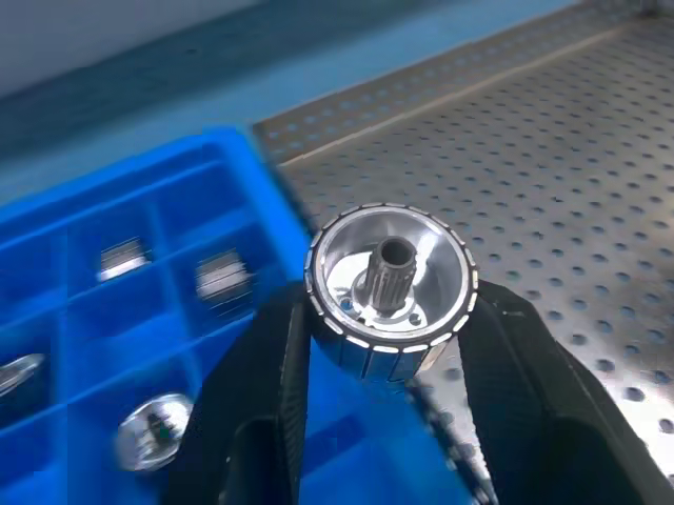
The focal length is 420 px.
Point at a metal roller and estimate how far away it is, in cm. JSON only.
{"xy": [391, 293], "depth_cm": 9.0}
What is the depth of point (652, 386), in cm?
17.7
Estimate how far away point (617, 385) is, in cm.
18.0
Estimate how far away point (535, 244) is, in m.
0.236
